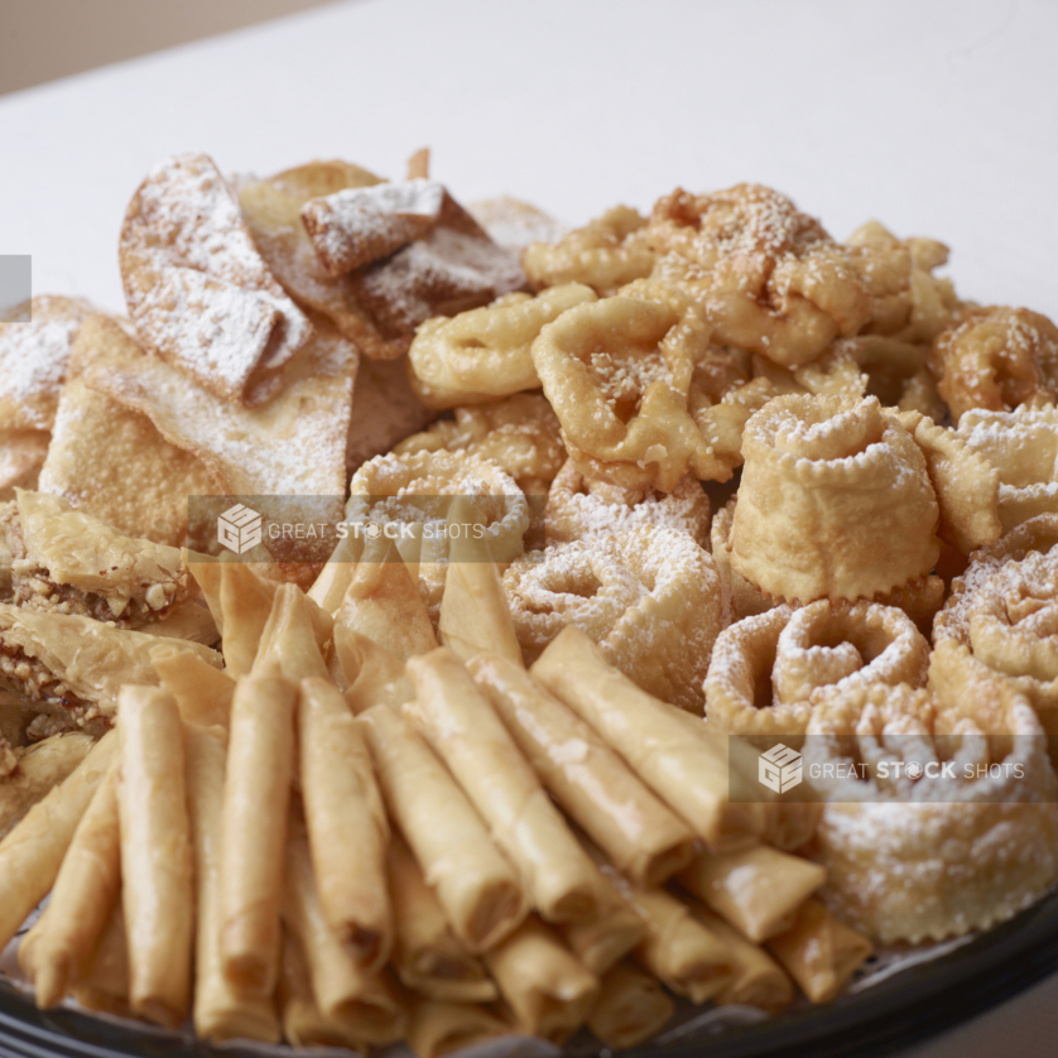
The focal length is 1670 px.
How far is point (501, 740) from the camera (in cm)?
40.5
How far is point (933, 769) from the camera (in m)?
0.41
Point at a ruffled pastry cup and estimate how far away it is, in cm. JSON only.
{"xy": [932, 808], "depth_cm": 39.4}
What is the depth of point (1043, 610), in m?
0.44
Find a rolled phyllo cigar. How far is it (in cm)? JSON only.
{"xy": [155, 855], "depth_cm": 39.3}
